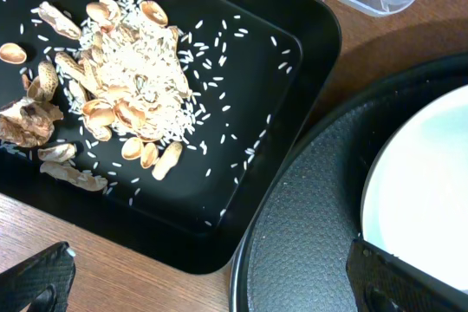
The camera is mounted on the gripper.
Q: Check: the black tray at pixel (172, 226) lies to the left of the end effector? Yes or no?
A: Yes.
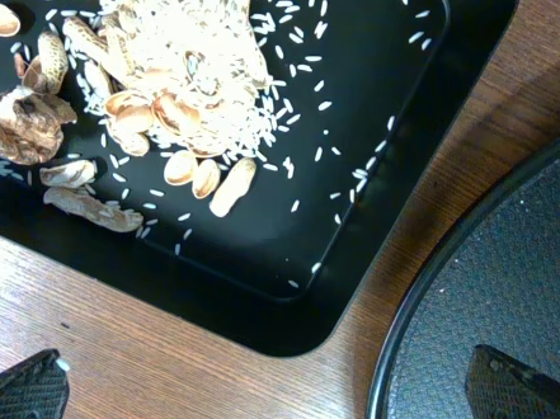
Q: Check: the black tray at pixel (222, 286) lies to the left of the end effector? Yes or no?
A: Yes.
